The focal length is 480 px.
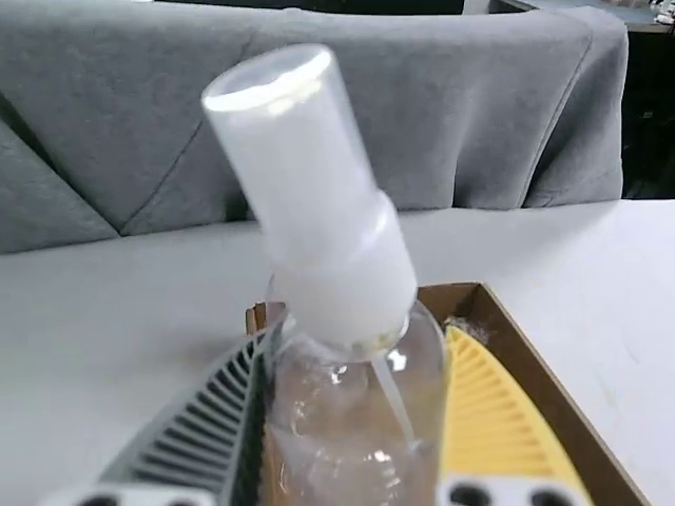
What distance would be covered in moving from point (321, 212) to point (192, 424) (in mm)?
46

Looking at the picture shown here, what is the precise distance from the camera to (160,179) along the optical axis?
0.402 m

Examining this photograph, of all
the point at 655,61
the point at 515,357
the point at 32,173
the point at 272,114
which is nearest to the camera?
the point at 272,114

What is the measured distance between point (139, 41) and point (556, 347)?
363 millimetres

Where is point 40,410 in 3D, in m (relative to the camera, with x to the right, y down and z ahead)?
(-0.178, 0.093, 0.283)

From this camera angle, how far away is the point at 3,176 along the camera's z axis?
34.6cm

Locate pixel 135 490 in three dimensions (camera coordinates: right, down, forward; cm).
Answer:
(-3.1, 3.6, 7.3)

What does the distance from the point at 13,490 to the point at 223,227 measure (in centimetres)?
26.8

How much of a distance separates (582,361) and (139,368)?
30.9 centimetres

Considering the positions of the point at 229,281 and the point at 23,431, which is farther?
the point at 229,281

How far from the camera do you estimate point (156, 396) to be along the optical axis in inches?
11.70

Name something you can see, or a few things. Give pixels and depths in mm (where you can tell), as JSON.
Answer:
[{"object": "grey sofa", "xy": [454, 95], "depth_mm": 395}, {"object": "clear bottle", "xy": [353, 422]}]

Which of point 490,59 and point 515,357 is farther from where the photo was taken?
point 490,59

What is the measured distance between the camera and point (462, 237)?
0.477 m

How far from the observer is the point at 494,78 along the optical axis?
15.21 inches

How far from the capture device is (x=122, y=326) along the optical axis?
34.4 cm

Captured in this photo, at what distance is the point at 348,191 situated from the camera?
83 millimetres

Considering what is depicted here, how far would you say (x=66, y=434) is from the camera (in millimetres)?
271
